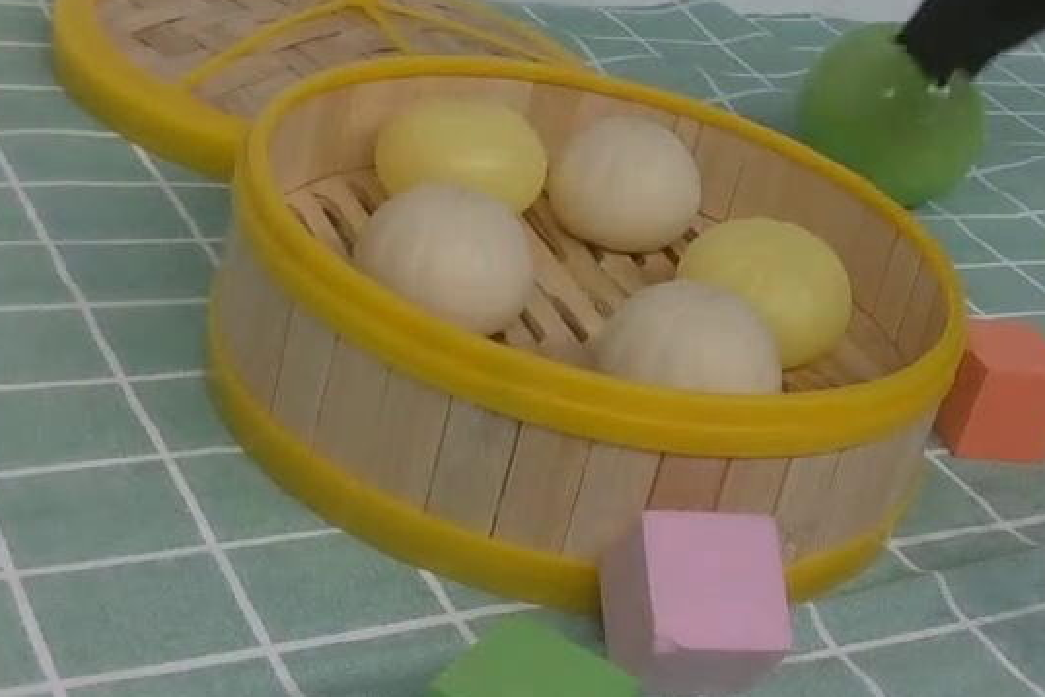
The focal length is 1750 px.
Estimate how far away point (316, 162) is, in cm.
53.9
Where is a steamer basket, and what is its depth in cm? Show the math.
Pixel: (454, 442)
Endpoints: (233, 228), (922, 454)
Size in the image = sqrt((922 - 233)^2 + (454 - 228)^2) = 725 px
Physical size ≈ 19.3 cm
Distance from the camera = focal length * physical size / size in the image = 1750 * 19.3 / 725 = 46.6 cm
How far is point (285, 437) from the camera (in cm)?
44.9
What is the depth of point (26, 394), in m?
0.452
